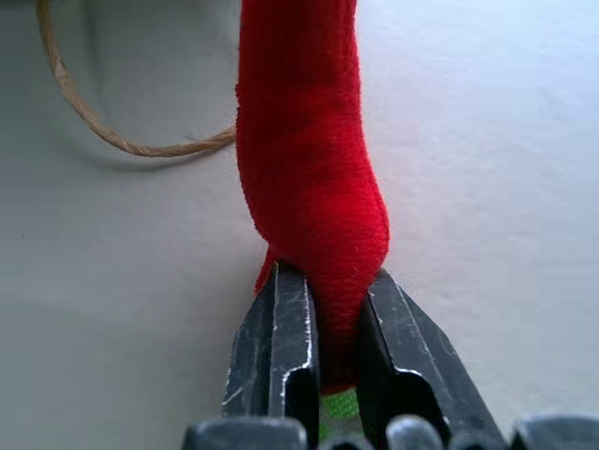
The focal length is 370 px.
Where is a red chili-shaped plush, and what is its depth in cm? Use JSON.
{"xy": [316, 206], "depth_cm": 7.6}
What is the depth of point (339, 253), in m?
0.07
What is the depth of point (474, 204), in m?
0.12
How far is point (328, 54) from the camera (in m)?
0.08
